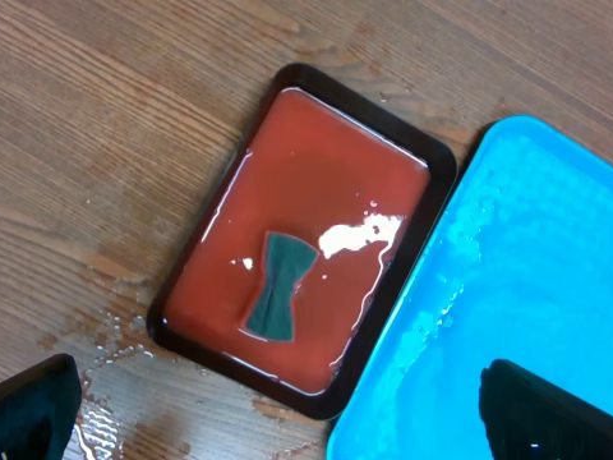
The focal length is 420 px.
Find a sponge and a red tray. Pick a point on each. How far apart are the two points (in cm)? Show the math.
Sponge: at (279, 288), depth ≈ 38.7 cm
Red tray: at (317, 166), depth ≈ 39.7 cm
Offset in the image plane ≈ 12.0 cm
Depth offset = 39.7 - 38.7 = 1.0 cm
Distance = √(offset in the image plane² + depth offset²) = √(12.0² + 1.0²) = 12.0 cm
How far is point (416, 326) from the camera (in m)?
0.407
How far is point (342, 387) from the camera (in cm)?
38.9
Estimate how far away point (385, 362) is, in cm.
40.1
